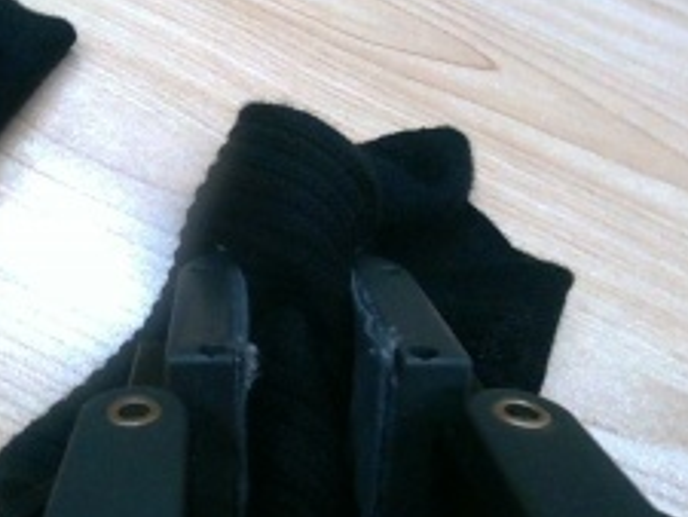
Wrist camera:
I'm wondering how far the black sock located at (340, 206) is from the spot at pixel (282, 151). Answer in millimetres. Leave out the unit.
12
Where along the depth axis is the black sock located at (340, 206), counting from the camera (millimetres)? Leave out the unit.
99
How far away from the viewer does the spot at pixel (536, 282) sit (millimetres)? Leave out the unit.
117
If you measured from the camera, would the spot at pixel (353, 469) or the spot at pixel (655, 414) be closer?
spot at pixel (353, 469)
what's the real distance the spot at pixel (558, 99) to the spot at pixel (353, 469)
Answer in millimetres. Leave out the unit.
114
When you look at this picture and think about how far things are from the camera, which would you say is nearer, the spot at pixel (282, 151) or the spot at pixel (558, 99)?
spot at pixel (282, 151)
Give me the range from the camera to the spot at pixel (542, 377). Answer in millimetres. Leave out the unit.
107
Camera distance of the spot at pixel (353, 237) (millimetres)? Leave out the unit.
101
